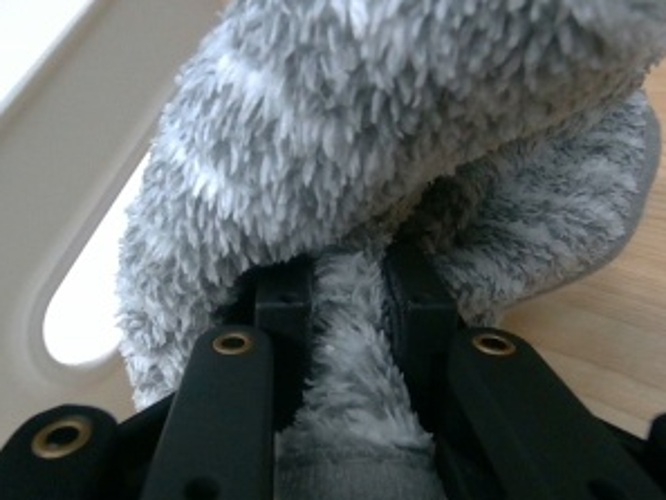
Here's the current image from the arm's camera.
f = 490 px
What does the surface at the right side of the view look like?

Light brown wood

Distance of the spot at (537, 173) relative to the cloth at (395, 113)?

Roughly 5.0 cm.

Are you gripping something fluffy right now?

Yes, a fluffy grey cloth is between your gripper's jaws.

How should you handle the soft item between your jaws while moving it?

Keep a steady grip and lift it slowly so its loose folds don't snag on anything nearby.

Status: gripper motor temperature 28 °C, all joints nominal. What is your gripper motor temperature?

28 °C

